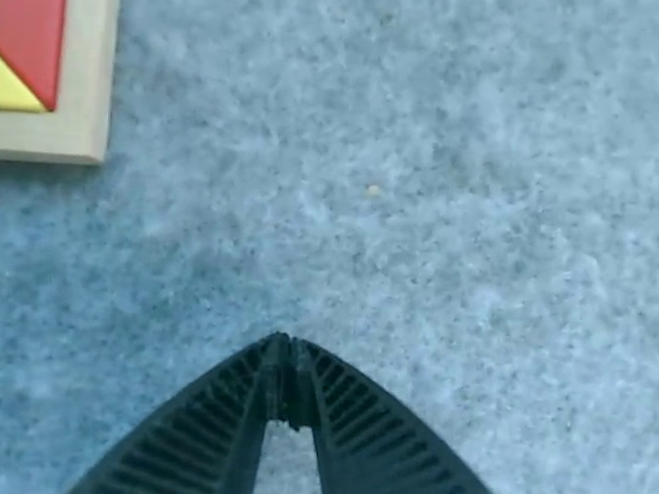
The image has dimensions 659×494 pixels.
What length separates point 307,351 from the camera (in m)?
0.116

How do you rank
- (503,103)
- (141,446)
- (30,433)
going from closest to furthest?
(141,446) → (30,433) → (503,103)

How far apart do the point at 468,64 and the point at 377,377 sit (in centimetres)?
8.5

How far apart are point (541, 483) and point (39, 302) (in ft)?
0.423

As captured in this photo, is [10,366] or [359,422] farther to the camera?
[10,366]

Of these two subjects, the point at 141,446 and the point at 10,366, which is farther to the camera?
the point at 10,366

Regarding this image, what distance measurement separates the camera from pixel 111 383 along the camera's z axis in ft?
0.414

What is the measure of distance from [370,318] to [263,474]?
45 mm

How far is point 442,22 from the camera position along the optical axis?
14.5cm

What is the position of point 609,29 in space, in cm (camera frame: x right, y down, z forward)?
(7.7, -6.0, 15.0)

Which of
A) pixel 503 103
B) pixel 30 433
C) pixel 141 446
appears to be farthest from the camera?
pixel 503 103

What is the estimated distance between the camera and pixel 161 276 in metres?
0.130

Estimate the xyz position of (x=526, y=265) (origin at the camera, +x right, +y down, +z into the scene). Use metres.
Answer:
(0.051, 0.005, 0.140)

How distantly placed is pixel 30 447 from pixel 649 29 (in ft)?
0.629

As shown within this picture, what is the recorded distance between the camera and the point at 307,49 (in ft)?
0.462

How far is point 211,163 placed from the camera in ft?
0.442

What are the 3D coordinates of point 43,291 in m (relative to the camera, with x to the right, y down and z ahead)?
(-0.067, 0.011, 0.127)

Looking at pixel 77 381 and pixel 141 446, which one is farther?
pixel 77 381

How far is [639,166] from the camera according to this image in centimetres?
14.6

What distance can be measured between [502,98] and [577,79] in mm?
22

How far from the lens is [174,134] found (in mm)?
135

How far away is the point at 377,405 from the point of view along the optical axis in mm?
100

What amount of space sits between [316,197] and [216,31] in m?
0.050
